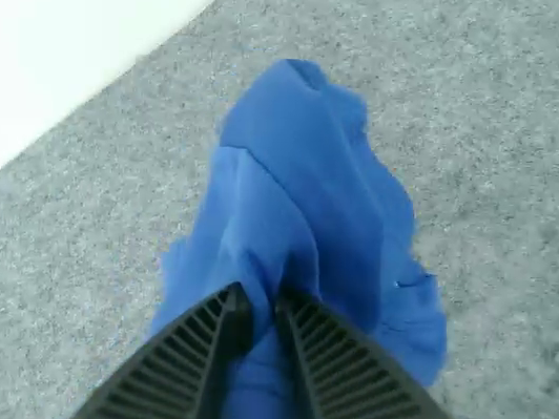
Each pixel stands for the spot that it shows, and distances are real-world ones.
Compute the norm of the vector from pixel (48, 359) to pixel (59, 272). 0.059 metres
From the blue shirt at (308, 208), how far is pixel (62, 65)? 0.301 metres
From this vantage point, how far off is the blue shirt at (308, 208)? 0.135 metres
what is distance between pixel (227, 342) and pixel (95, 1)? 0.314 metres
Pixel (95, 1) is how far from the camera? 0.343 metres
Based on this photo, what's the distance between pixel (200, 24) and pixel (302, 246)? 0.319 metres
